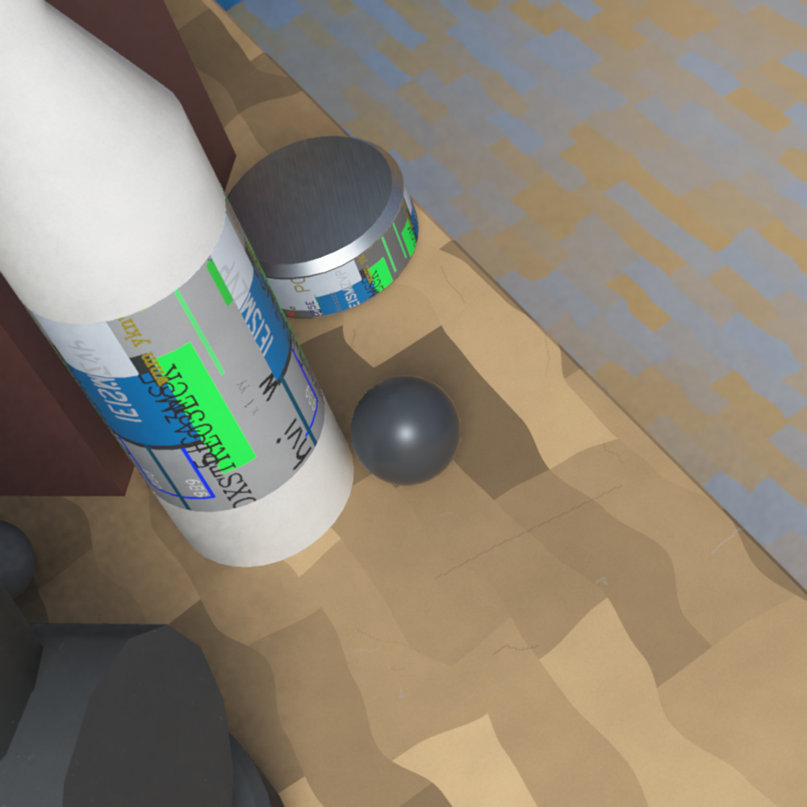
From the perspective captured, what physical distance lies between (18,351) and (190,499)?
0.08 metres

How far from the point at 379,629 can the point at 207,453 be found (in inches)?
3.66

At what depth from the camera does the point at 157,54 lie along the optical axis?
0.67 meters

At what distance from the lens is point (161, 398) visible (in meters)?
0.51

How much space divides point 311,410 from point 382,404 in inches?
1.07

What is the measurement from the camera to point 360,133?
214.7cm

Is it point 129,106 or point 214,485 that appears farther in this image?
point 214,485

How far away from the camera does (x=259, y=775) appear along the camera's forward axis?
502 millimetres

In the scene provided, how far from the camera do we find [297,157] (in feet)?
2.22

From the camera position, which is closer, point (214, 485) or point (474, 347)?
point (214, 485)

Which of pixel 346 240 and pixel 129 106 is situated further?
pixel 346 240

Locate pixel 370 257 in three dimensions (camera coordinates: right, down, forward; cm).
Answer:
(-1.4, -6.2, 64.2)

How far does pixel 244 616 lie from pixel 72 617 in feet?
0.24

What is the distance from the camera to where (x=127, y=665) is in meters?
0.41

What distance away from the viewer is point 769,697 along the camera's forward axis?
0.51 meters

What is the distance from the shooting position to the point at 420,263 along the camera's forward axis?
2.191 feet

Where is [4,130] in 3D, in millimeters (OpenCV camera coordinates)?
(-114, -78, 433)
